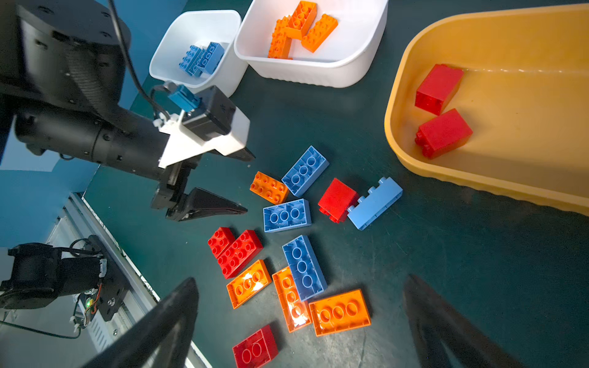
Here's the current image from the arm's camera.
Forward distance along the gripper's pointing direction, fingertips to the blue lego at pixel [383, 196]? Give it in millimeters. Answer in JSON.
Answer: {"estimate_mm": 139}
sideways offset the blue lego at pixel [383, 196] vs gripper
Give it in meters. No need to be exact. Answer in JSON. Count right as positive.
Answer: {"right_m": 0.10}
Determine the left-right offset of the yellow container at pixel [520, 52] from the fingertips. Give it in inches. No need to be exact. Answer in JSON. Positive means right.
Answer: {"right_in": 10}
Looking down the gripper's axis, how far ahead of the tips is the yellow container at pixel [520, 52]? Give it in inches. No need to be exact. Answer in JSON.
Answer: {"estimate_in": 8}
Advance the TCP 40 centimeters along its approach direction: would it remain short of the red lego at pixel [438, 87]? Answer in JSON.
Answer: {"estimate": false}
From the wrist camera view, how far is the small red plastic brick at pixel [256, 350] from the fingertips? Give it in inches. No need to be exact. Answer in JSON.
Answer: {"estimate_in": 9}
